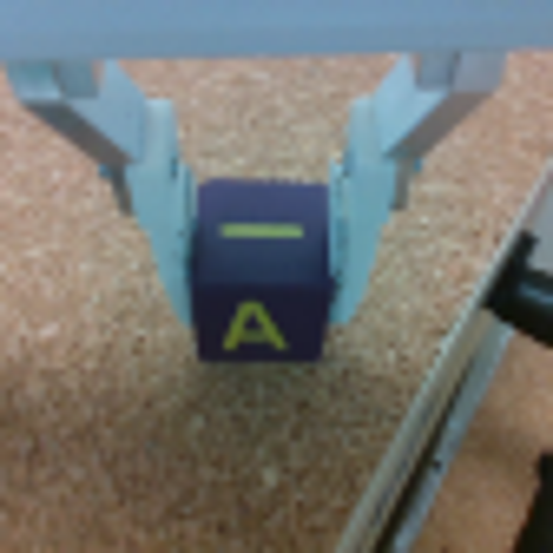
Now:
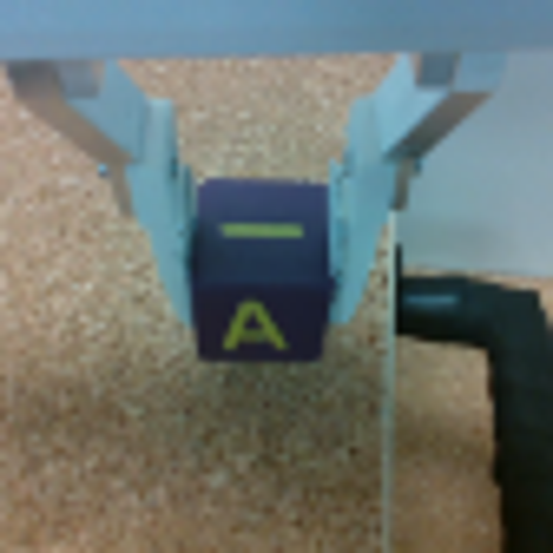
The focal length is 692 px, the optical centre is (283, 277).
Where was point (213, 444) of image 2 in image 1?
hidden
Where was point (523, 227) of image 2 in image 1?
out of view
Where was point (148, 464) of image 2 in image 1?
hidden
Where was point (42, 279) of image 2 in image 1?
[209, 145]
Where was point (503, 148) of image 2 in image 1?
out of view
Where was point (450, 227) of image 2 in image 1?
out of view
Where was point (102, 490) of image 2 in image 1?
hidden
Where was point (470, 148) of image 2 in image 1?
out of view
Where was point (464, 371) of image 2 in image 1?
out of view
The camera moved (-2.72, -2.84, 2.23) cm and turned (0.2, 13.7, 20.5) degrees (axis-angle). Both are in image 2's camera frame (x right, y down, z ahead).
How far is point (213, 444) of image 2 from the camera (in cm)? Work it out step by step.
Same point in image 1: hidden, so can't triangulate
Estimated depth ≈ 19.8 cm
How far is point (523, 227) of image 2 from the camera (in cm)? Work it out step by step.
Same point in image 1: out of view, so can't triangulate
Estimated depth ≈ 51.0 cm
